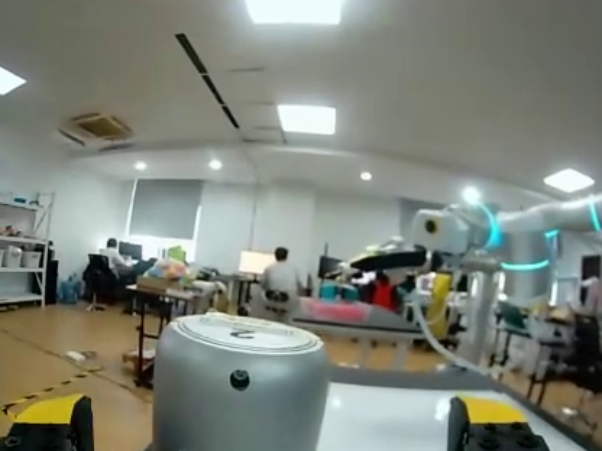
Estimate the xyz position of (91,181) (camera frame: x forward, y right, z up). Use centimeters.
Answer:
(446.4, -362.2, 91.4)

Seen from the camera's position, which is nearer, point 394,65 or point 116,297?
point 394,65

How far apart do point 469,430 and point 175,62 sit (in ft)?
9.45

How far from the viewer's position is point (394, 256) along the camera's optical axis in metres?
0.49

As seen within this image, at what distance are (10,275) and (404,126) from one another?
552.4 cm

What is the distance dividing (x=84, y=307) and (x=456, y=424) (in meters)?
5.15

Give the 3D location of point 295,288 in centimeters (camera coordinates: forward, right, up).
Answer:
(410.9, -6.5, -85.4)

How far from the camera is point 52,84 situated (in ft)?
7.06

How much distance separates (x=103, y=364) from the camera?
195.8cm

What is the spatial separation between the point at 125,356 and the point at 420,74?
340.1 cm

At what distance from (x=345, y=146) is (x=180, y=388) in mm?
4083

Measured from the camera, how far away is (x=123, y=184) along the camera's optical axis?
5186mm

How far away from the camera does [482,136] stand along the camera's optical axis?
2898 mm

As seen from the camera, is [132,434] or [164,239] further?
[164,239]

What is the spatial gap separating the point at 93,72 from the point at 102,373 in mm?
2703

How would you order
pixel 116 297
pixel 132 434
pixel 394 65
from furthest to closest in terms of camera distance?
pixel 116 297 → pixel 394 65 → pixel 132 434

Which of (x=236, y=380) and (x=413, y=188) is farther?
(x=413, y=188)

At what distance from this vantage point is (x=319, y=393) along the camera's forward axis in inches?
2.69

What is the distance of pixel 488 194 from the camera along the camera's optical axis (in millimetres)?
4332

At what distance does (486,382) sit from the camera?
585mm

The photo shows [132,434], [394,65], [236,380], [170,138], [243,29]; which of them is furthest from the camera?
[170,138]

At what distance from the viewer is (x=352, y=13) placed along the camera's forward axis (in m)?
1.68

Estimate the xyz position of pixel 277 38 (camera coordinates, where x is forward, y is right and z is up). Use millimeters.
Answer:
(2005, -145, 1430)
